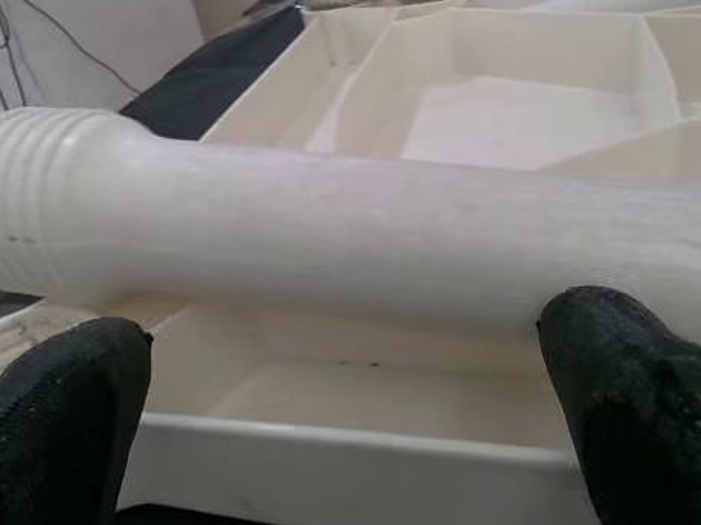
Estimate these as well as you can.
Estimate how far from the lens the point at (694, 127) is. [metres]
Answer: Somewhere near 0.175 m.
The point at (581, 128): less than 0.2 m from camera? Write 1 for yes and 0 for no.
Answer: 0
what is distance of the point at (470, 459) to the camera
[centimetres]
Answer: Estimated at 9.8 cm.
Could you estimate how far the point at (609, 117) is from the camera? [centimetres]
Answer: That's 25.5 cm.
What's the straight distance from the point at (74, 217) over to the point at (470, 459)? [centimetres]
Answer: Around 9.5 cm.
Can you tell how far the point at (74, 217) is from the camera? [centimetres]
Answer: Its depth is about 13.3 cm.
